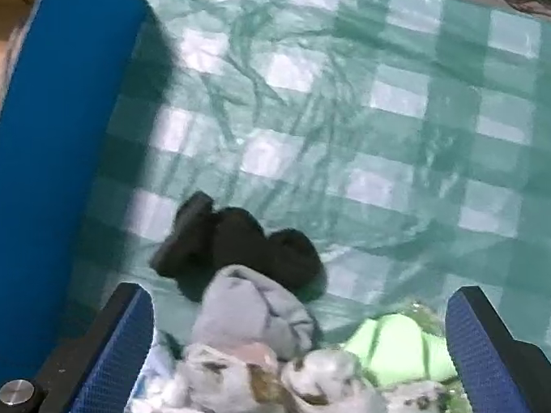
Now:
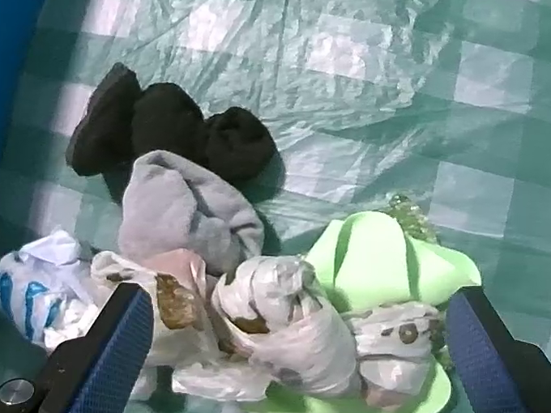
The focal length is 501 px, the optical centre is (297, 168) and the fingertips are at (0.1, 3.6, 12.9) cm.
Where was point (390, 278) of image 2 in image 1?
[410, 363]
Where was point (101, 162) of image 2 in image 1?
[185, 269]
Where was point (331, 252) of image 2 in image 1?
[367, 344]
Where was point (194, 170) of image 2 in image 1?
[262, 280]
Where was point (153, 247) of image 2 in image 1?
[236, 341]
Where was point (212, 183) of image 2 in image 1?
[276, 290]
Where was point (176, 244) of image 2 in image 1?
[253, 338]
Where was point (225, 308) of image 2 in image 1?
[296, 387]
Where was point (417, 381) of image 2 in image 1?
out of view
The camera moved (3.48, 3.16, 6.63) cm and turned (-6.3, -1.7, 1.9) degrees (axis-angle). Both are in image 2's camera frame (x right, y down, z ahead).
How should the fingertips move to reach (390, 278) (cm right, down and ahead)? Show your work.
In image 1: (410, 363)
Lens distortion: too large to triangulate
Depth by eye ≈ 19.2 cm
Right of the camera ≈ 3.7 cm
Down from the camera ≈ 4.4 cm
Offset = (right, down, depth) - fingertips = (3.7, 4.4, 19.2) - (0.1, 3.6, 12.9) = (3.6, 0.8, 6.3) cm
Is that point where the fingertips would close? no
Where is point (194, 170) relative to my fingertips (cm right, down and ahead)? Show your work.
In image 1: (262, 280)
Lens distortion: small
Without the rotation = (262, 280) rotated by (6.3, 1.7, -1.9) degrees = (280, 224)
Shift in x = 280 - 194 = 86 px
Pixels from centre = 280 - 297 = -17 px
Depth = (focal length * move right - pixels from centre * move ahead) / shift = (501 * 3.48 - (-17) * 6.63) / 86 = (1743.48 - (-112.71)) / 86 = 1856.19 / 86 = 21.6 cm
Right of the camera = (x - centre x) * depth / focal length = (194 - 297) * 21.6 / 501 = -4.4 cm
Down from the camera = (y - centre y) * depth / focal length = (170 - 168) * 21.6 / 501 = 0.1 cm
Offset = (right, down, depth) - fingertips = (-4.4, 0.1, 21.6) - (0.1, 3.6, 12.9) = (-4.5, -3.5, 8.7) cm
Is that point where the fingertips would close? no
